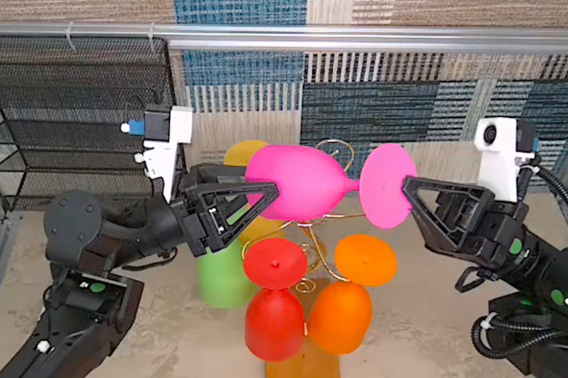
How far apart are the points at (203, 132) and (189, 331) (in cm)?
39.1
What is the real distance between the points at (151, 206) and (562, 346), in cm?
42.9
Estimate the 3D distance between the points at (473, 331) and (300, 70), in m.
0.61
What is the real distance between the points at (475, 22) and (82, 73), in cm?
67.8
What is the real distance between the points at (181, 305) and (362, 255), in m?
0.46
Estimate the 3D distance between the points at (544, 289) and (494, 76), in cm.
64.5
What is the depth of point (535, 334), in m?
0.59
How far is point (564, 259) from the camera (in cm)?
55.0
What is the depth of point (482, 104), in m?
1.12
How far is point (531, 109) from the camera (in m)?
1.13
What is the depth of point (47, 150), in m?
1.17
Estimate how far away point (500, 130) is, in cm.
55.8
